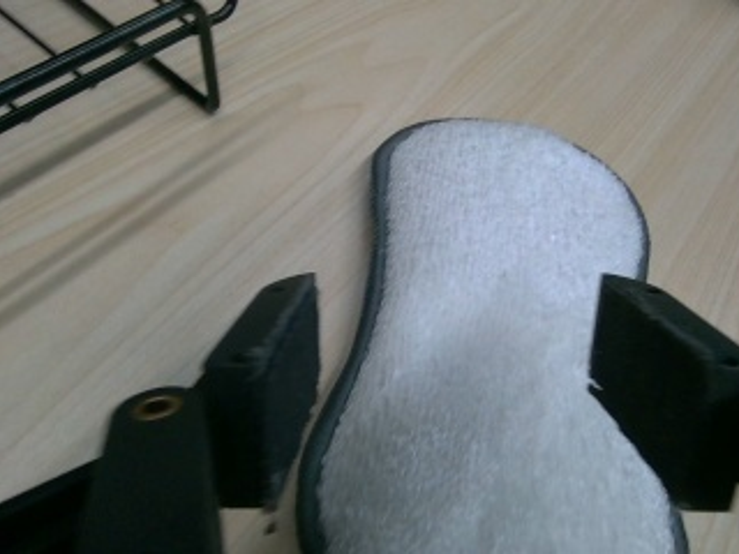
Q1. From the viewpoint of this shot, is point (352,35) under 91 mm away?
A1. nope

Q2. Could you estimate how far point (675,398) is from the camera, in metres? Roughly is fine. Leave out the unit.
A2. 0.07

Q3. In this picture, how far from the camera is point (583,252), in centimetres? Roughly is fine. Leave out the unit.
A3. 16

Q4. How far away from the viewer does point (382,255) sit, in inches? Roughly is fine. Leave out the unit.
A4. 6

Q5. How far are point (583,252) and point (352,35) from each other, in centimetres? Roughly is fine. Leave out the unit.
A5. 13

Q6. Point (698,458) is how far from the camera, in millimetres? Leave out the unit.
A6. 67

